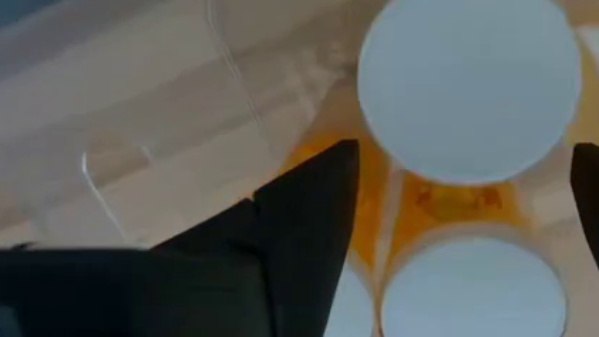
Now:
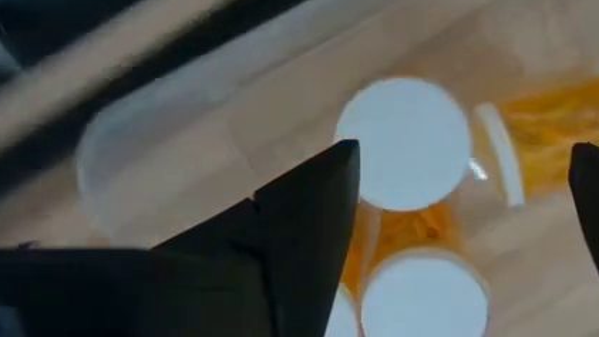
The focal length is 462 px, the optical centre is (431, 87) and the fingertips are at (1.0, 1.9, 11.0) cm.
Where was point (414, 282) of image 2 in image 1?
[458, 267]
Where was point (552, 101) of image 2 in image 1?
out of view
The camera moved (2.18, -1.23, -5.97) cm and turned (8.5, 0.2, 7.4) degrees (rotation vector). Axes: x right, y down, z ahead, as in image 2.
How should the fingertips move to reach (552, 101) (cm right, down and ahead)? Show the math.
Match in image 1: out of view, so can't triangulate
Depth ≈ 18.9 cm
Right of the camera = (x - centre x) · depth / focal length = (552 - 431) · 18.9 / 462 = 4.9 cm
Down from the camera = (y - centre y) · depth / focal length = (101 - 87) · 18.9 / 462 = 0.6 cm
Offset = (right, down, depth) - fingertips = (4.9, 0.6, 18.9) - (1.0, 1.9, 11.0) = (3.9, -1.3, 7.9) cm
Between the fingers? no
